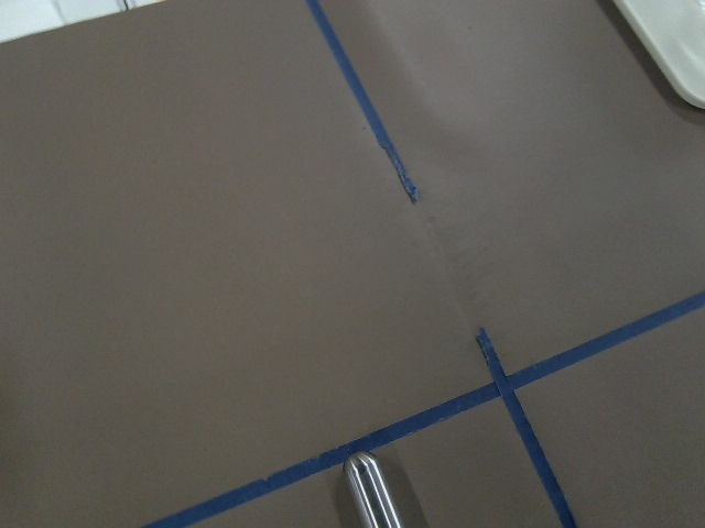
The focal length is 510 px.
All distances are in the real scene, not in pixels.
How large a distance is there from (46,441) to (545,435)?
1.038 feet

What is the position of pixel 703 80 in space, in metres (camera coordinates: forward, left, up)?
(0.439, -0.302, 0.161)

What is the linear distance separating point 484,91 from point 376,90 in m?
0.089

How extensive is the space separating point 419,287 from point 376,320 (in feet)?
0.129

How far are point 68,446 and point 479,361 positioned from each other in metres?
0.268

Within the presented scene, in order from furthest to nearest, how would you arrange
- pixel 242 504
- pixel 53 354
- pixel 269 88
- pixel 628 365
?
1. pixel 269 88
2. pixel 628 365
3. pixel 53 354
4. pixel 242 504

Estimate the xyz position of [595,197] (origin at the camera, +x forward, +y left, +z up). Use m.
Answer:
(0.397, -0.188, 0.054)

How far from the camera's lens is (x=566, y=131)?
0.415 metres

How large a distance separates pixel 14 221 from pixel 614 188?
0.445 meters

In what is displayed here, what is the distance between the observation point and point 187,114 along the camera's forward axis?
39.7 centimetres

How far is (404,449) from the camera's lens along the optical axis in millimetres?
328

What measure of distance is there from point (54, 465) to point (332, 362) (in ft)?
0.592

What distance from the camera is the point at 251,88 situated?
1.340 ft

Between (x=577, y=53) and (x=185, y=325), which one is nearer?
(x=185, y=325)

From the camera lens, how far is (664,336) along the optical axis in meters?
0.364

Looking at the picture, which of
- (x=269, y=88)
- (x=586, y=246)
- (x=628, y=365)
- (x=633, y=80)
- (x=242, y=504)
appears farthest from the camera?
(x=633, y=80)

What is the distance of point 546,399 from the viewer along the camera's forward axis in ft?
1.128

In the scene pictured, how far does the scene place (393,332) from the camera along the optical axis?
0.352 metres

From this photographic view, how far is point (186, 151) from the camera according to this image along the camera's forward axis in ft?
1.267

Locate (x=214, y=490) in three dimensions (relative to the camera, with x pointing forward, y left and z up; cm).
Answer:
(31.3, 8.5, -13.7)

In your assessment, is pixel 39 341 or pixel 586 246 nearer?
pixel 39 341

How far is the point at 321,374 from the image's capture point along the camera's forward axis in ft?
1.115

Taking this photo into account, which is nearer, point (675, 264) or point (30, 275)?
point (30, 275)
